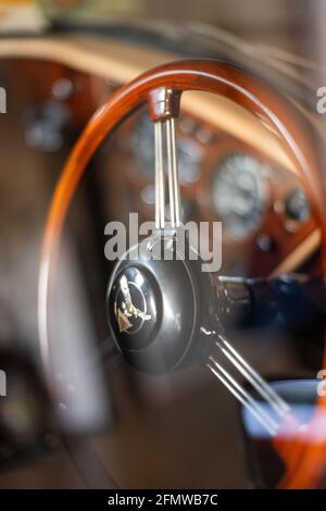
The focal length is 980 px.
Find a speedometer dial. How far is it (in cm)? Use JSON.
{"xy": [239, 194], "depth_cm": 129.3}
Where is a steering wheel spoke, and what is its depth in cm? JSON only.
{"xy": [263, 390], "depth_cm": 93.5}
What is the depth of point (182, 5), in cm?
166.8
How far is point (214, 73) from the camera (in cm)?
86.1
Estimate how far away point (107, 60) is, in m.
1.25
